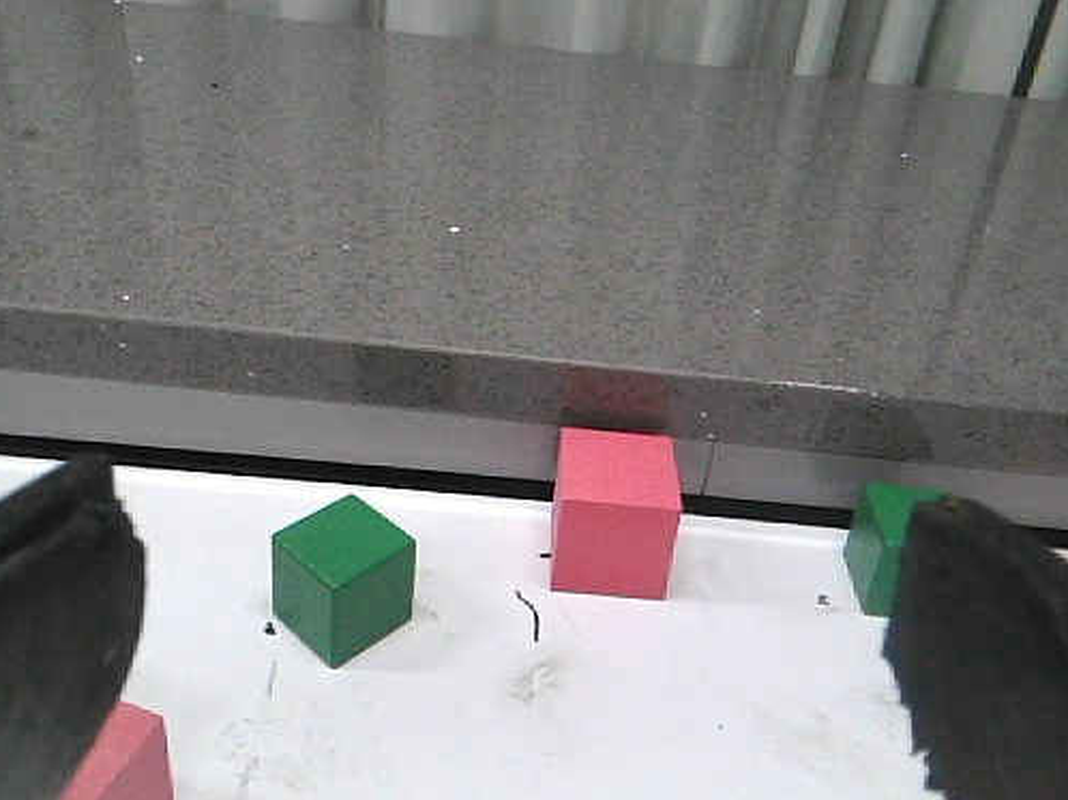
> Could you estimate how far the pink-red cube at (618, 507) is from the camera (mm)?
I'd estimate 505 millimetres.
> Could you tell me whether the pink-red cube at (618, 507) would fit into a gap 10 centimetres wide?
yes
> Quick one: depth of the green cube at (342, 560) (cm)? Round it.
Roughly 47 centimetres from the viewpoint.
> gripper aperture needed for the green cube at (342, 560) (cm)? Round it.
7 centimetres or so.
